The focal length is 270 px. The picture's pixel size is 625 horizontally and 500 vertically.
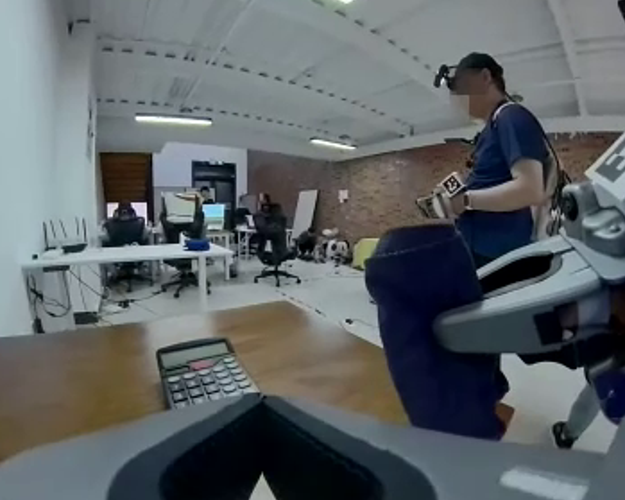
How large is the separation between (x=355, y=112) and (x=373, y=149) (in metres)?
1.185

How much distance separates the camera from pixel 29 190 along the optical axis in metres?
1.007

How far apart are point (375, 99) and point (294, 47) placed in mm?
1685

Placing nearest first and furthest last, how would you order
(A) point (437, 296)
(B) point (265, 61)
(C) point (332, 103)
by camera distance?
(A) point (437, 296) < (B) point (265, 61) < (C) point (332, 103)

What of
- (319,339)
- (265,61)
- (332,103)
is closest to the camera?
(319,339)

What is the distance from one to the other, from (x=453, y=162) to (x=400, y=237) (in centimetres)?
509.8

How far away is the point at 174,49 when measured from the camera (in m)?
2.272

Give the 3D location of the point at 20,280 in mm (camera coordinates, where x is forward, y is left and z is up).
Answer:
(852, 1409, -129)

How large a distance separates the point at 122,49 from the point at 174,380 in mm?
3326

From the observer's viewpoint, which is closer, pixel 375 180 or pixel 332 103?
pixel 332 103

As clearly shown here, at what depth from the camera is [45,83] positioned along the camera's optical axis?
3.598ft

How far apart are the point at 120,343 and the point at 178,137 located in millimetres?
4796

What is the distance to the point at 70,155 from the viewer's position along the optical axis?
1576mm

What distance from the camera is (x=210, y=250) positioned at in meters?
1.567

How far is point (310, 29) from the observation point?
229.7 centimetres

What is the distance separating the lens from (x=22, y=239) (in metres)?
0.913

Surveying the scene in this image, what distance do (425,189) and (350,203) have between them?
4.928ft

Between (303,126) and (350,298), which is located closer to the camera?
(350,298)

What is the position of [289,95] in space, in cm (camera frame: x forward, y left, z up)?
(369.5, 27.5, 225.5)

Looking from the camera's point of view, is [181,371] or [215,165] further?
[215,165]

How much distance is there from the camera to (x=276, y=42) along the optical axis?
247.0 centimetres

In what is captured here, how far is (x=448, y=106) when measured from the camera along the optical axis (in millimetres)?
3846

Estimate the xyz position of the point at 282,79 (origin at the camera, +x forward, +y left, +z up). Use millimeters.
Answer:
(3255, 327, 2242)
